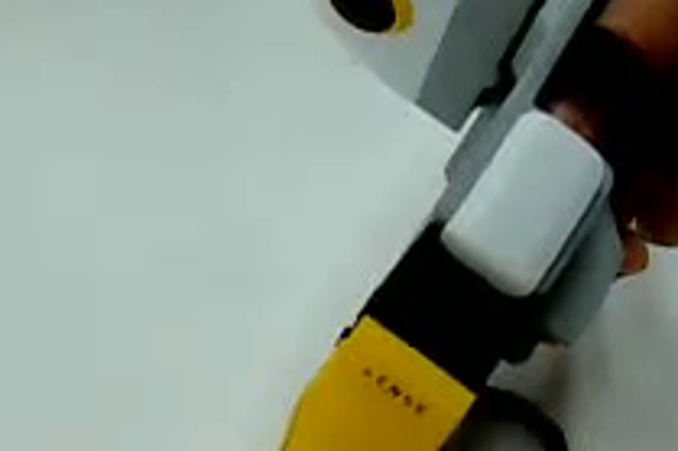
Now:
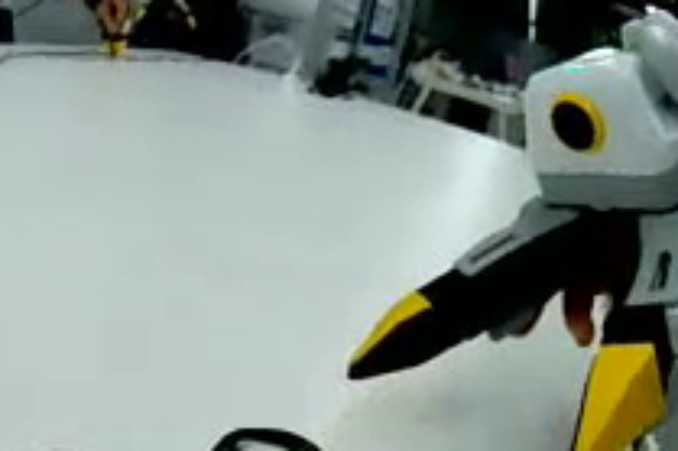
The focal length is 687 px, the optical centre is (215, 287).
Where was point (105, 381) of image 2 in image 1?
[224, 367]
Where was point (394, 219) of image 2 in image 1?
hidden
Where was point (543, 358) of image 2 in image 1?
out of view
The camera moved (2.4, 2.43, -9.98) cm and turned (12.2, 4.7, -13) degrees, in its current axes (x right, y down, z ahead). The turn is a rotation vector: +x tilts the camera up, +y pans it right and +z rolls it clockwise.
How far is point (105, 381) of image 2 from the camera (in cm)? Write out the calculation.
In image 1: (224, 367)
Lens distortion: small
Without the rotation = (224, 367) rotated by (-12.2, -4.7, 13) degrees = (130, 514)
Parallax in y = 514 - 381 = 133 px
Pixels from centre = 514 - 287 = 227 px
Depth = (focal length * move down - pixels from centre * move ahead) / parallax = (687 * 2.43 - 227 * (-9.98)) / 133 = (1669.41 - (-2265.46)) / 133 = 3934.87 / 133 = 29.6 cm
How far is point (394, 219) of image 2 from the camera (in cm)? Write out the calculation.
In image 1: hidden, so can't triangulate
Estimated depth ~ 65.3 cm
